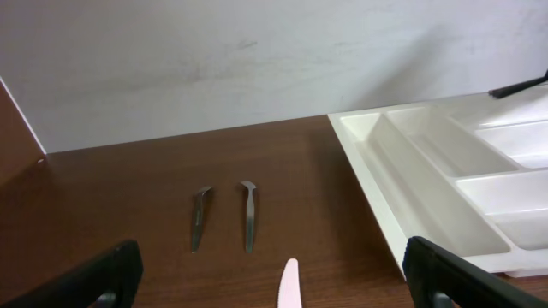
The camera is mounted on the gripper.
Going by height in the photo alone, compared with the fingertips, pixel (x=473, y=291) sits lower.
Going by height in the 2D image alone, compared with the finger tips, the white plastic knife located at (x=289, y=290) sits lower.
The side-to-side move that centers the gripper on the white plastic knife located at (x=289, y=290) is 1.5 centimetres right.
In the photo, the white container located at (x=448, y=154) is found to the right of the gripper.
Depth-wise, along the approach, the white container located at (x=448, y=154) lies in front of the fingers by 29.9 centimetres.
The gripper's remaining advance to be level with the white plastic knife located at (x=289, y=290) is 11.1 centimetres.
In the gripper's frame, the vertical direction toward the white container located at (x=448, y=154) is down.
